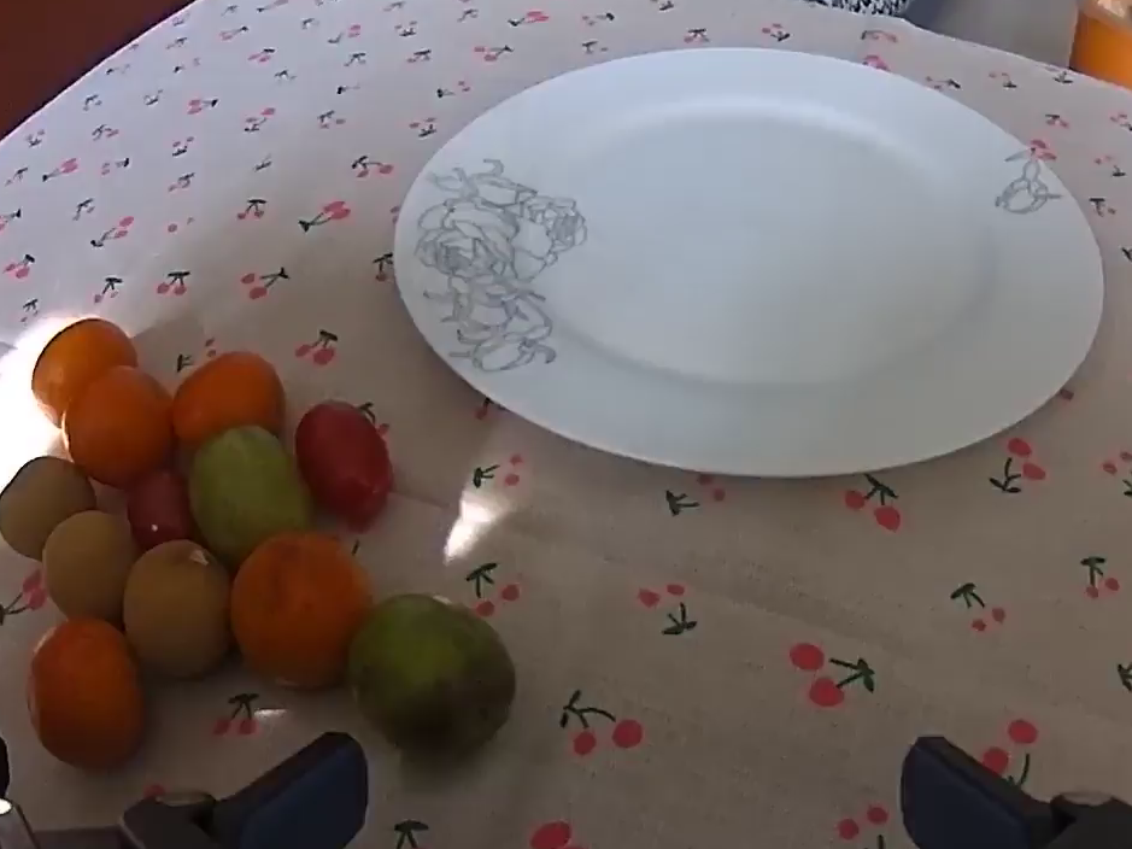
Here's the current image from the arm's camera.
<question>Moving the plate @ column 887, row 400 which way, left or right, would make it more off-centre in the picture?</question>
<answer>right</answer>
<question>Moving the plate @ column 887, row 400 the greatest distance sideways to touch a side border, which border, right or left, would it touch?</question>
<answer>left</answer>
